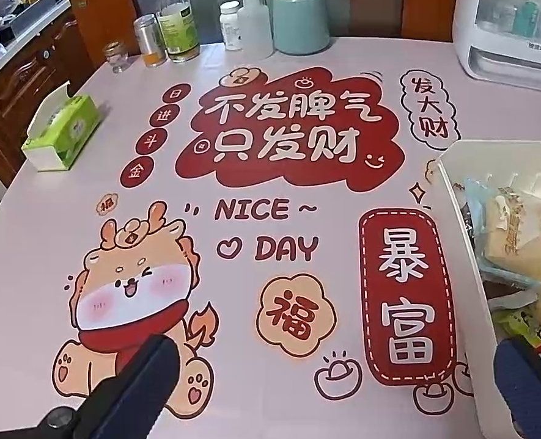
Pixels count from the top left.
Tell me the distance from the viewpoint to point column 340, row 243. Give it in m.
0.403

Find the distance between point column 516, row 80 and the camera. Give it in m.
0.534

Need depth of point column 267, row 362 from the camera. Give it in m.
0.336

